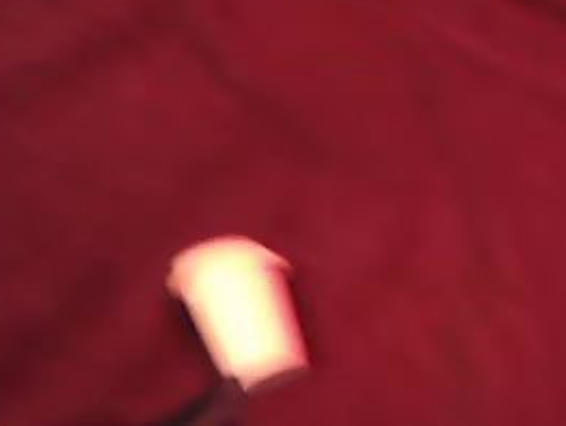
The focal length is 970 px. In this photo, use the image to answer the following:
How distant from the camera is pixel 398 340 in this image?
0.363 m

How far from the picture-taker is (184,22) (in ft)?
1.434

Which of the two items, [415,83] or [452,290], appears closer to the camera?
[452,290]

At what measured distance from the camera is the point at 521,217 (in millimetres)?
405

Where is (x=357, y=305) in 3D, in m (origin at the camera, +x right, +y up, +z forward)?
(0.028, -0.035, 0.369)

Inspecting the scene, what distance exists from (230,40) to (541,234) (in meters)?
0.161

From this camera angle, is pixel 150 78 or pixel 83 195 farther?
pixel 150 78

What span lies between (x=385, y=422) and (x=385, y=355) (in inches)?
1.03

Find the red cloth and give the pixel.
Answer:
[517,161]

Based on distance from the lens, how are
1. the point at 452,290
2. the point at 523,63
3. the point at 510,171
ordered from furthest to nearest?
the point at 523,63 → the point at 510,171 → the point at 452,290

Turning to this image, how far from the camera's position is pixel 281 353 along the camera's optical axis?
0.341m

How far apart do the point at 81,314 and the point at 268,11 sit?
0.173m

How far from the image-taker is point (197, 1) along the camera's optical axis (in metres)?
0.445

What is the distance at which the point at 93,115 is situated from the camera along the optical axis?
15.88 inches

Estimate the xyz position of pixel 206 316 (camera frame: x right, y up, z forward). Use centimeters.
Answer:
(-2.7, -3.6, 34.8)

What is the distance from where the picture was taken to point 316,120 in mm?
419

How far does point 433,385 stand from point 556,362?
2.01 inches

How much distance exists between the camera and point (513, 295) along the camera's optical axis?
0.381m
